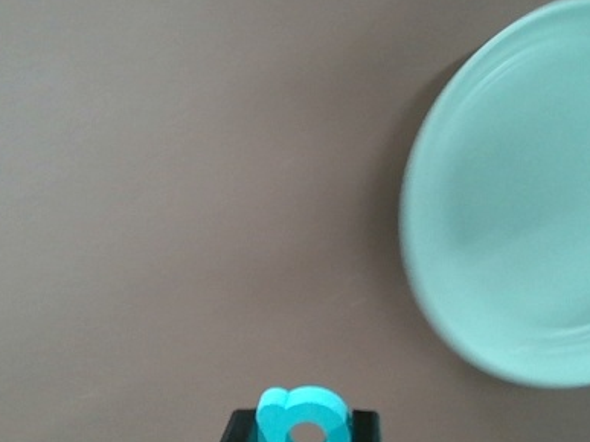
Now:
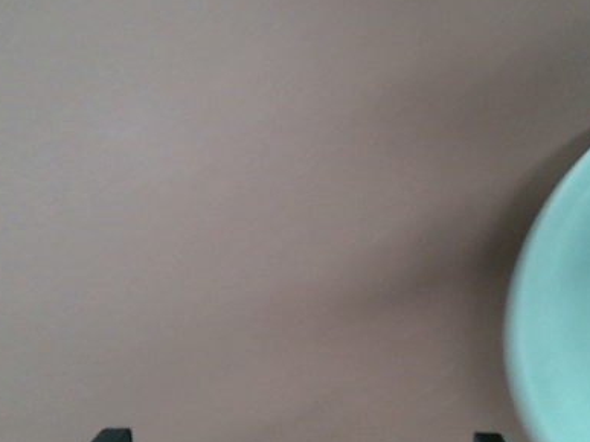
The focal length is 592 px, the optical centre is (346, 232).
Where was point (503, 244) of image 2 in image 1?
[387, 166]
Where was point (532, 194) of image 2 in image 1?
[406, 121]
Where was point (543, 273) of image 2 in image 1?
[421, 185]
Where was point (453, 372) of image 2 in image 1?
[355, 281]
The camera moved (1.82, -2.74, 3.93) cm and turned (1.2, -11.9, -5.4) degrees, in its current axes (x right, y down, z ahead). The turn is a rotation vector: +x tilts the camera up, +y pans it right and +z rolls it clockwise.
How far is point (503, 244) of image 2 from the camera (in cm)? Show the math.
Same point in image 1: (387, 166)
Lens distortion: small
Without the rotation = (387, 166) rotated by (-1.2, 11.9, 5.4) degrees = (520, 187)
Disparity in y = 187 - 244 = -57 px
Pixels from centre = 187 - 232 = -45 px
Depth = (focal length * move down - pixels from centre * move ahead) / disparity = (592 * (-2.74) - (-45) * 3.93) / (-57) = (-1622.08 - (-176.85)) / (-57) = -1445.23 / (-57) = 25.4 cm
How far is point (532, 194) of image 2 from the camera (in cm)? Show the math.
Same point in image 1: (406, 121)
Lens distortion: small
Without the rotation = (406, 121) rotated by (-1.2, 11.9, 5.4) degrees = (544, 141)
Disparity in y = 141 - 194 = -53 px
Pixels from centre = 141 - 232 = -91 px
Depth = (focal length * move down - pixels from centre * move ahead) / disparity = (592 * (-2.74) - (-91) * 3.93) / (-53) = (-1622.08 - (-357.63)) / (-53) = -1264.45 / (-53) = 23.9 cm
